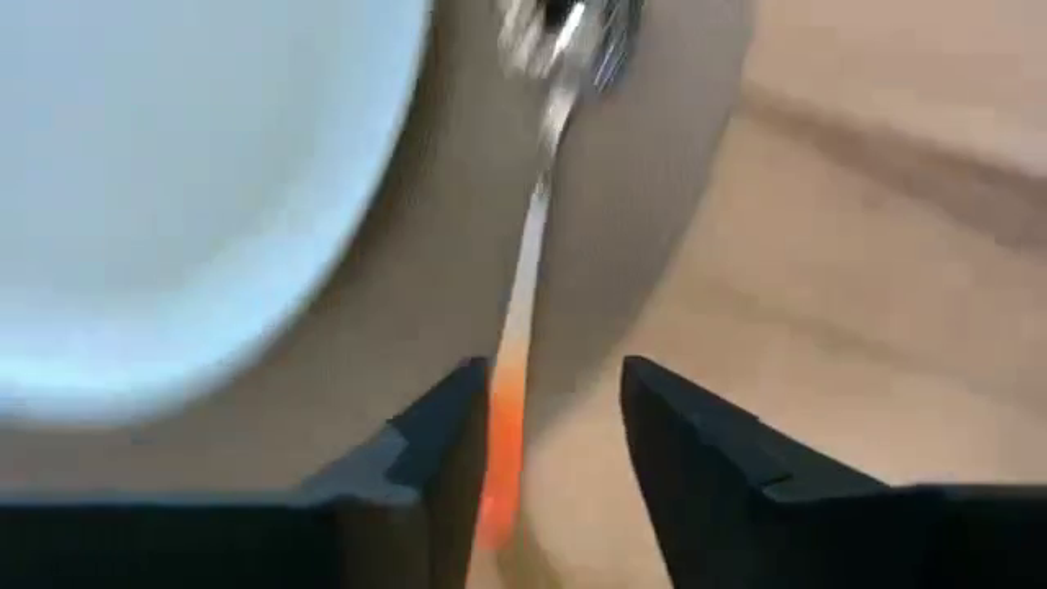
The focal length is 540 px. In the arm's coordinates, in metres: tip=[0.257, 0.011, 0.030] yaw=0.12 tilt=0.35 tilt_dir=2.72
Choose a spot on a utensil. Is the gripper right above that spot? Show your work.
Utensil: pixel (527, 311)
Where the gripper would land: (602, 340)
Gap right in the picture ≈ -0.020 m
Gap up in the picture ≈ 0.006 m
Picture right, in the arm's axes = (cos(yaw), sin(yaw)) = (cos(0.12), sin(0.12)) = (0.993, 0.120)
Picture up, in the arm's axes = (-sin(yaw), cos(yaw)) = (-0.120, 0.993)
Move = gap right * picture right + gap up * picture up = -0.020 * (0.993, 0.120) + 0.006 * (-0.120, 0.993) = (-0.021, 0.004) m
Goal = tip + move = (0.257, 0.011) + (-0.021, 0.004) = (0.236, 0.015) m
Length of the move = sqrt((-0.021)^2 + 0.004^2) = 0.021 m
Lined up (within 0.02 m)? 0.021 >= 0.02, so no
